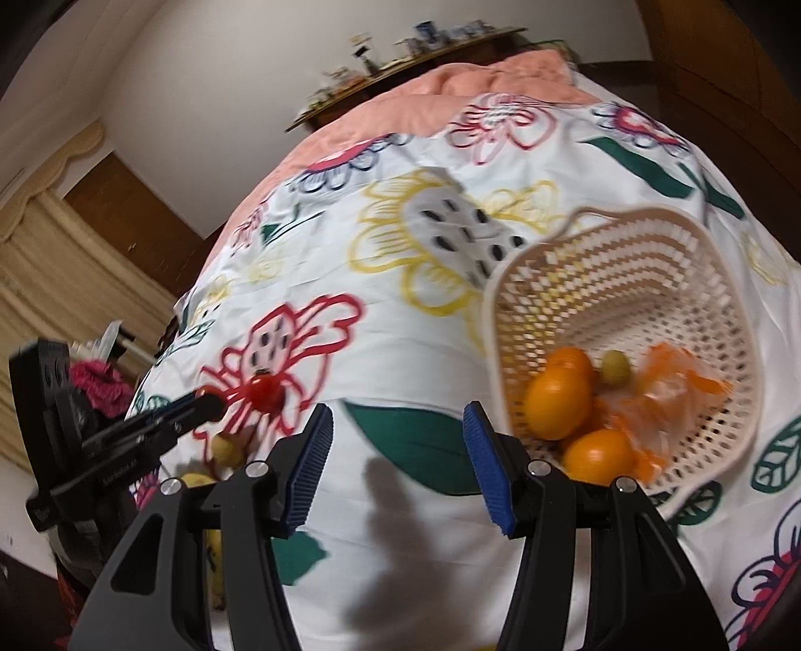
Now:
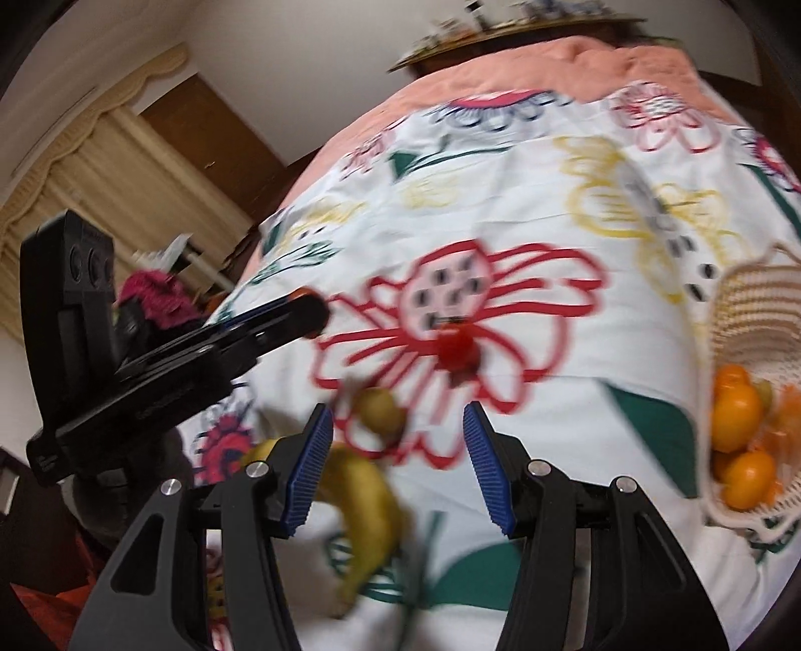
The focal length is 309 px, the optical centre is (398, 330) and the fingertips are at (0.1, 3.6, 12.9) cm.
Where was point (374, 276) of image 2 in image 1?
[226, 347]
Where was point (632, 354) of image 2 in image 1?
[373, 373]
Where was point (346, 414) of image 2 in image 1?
[211, 456]
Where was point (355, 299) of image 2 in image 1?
[214, 368]
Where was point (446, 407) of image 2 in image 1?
[264, 439]
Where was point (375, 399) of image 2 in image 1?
[221, 441]
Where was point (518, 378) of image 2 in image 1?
[298, 409]
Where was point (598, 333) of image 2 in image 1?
[347, 362]
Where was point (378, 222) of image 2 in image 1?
[231, 300]
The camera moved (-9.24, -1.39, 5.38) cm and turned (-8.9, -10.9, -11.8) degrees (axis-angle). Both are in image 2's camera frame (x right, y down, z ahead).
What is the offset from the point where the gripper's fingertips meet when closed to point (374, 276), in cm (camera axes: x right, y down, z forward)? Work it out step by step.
In image 1: (226, 347)
Lens distortion: too large to triangulate
Depth ≈ 24.1 cm
Right of the camera = (x - centre x) × depth / focal length = (374 - 398) × 24.1 / 309 = -1.9 cm
Down from the camera = (y - centre y) × depth / focal length = (276 - 330) × 24.1 / 309 = -4.2 cm
From the fingertips = (right, down, depth) - fingertips = (-1.9, -4.2, 24.1) - (0.1, 3.6, 12.9) = (-2.0, -7.8, 11.2) cm
Between the fingers? no
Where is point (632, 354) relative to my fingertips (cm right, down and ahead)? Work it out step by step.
In image 1: (373, 373)
Lens distortion: too large to triangulate
Depth ≈ 11.3 cm
Right of the camera ≈ 10.9 cm
Down from the camera ≈ 1.1 cm
From the fingertips = (right, down, depth) - fingertips = (10.9, 1.1, 11.3) - (0.1, 3.6, 12.9) = (10.8, -2.5, -1.6) cm
Between the fingers? no
